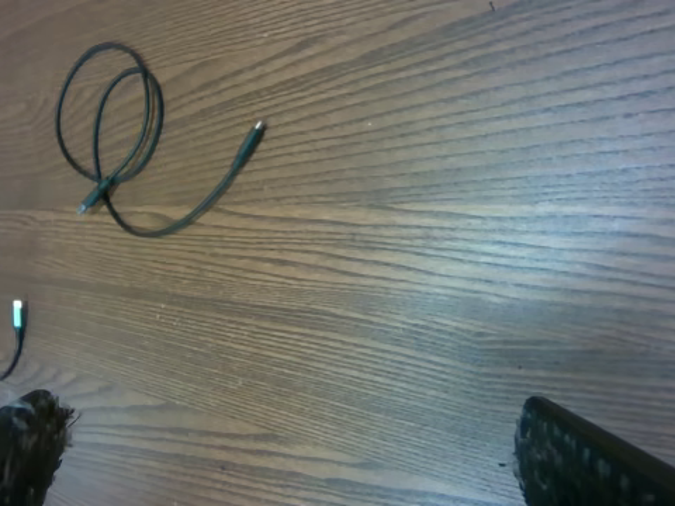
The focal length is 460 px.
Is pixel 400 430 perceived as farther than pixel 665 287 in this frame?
Yes

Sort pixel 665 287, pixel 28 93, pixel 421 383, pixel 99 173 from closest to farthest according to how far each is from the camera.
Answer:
pixel 665 287, pixel 421 383, pixel 99 173, pixel 28 93

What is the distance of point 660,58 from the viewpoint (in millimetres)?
236

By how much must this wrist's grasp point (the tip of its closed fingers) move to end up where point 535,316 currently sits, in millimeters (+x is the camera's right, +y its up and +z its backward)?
(114, 0, -161)

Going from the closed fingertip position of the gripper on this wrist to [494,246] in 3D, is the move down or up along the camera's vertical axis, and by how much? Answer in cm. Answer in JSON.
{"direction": "up", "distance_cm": 3.8}

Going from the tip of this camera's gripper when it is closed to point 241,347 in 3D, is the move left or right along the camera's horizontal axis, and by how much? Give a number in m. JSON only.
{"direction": "left", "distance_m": 0.064}

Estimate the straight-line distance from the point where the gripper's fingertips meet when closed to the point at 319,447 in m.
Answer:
0.234

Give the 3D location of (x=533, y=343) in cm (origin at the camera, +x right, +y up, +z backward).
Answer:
(10.5, -4.9, -25.5)

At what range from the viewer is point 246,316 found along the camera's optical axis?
0.337 metres

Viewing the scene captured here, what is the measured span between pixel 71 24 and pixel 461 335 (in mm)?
483

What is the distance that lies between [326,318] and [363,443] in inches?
3.26

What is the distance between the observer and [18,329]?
0.463 meters

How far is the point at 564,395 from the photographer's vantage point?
248 millimetres

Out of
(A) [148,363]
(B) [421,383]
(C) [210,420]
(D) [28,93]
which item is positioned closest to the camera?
(B) [421,383]

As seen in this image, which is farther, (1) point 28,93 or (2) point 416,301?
(1) point 28,93

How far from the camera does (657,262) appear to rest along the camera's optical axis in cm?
23.3

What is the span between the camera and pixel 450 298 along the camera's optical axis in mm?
274

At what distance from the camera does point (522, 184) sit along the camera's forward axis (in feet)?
0.854

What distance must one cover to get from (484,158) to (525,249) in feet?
0.186

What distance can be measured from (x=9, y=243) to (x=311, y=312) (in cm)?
39.4

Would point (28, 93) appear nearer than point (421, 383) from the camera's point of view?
No

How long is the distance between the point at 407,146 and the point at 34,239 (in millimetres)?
409

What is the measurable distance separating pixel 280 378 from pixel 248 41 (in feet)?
0.840

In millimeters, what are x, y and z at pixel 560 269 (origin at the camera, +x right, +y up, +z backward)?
(117, -9, -251)

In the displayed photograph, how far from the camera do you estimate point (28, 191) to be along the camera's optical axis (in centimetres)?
46.9

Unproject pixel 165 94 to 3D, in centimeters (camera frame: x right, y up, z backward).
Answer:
(-15.0, 13.8, -38.3)

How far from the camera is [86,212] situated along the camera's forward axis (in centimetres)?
42.4
